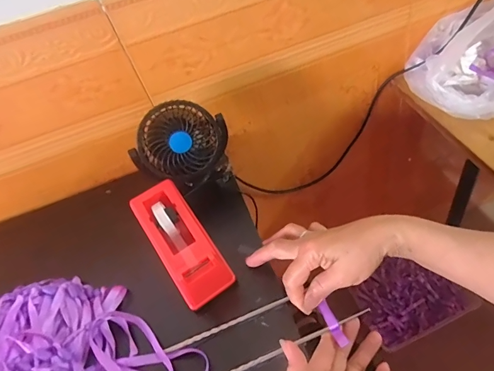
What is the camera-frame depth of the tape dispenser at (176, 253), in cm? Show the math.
Opposite edges: (149, 188), (214, 297)
Physical size across the line of sight ≈ 15.6 cm
Size in the image = √((214 − 149)² + (297 − 188)²) = 127 px
Focal length ≈ 370 px
Distance from the camera = focal length × physical size / size in the image = 370 × 15.6 / 127 = 45.4 cm
